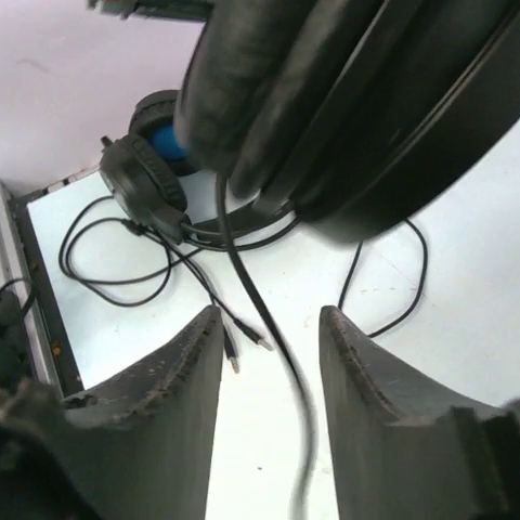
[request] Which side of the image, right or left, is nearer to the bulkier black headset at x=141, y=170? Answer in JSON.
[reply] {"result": "left"}
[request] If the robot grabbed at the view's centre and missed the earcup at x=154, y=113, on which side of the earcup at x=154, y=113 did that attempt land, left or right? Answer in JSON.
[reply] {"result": "right"}
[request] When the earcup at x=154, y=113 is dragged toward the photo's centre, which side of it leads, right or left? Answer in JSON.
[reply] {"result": "right"}
